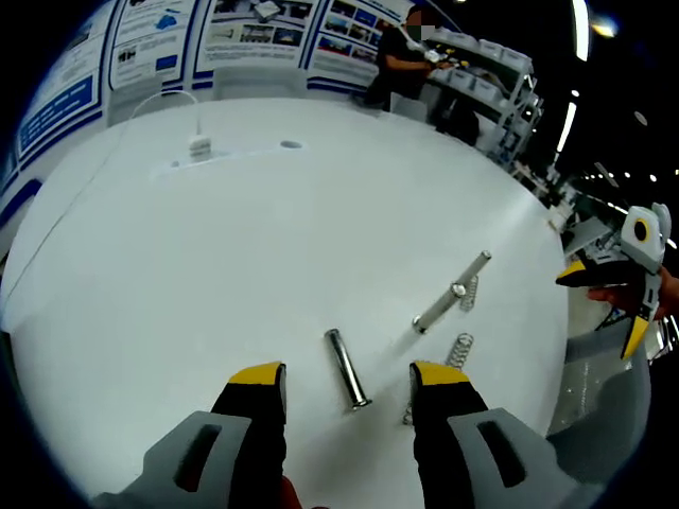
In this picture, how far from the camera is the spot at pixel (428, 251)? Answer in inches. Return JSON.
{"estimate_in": 10.4}
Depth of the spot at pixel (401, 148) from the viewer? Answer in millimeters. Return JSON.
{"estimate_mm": 556}
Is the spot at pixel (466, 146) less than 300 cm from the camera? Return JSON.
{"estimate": true}
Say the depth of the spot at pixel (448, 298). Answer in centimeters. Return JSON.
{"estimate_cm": 14.8}
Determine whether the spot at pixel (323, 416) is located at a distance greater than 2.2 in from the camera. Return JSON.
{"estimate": true}
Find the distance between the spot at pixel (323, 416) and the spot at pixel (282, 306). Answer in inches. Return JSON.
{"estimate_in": 3.4}
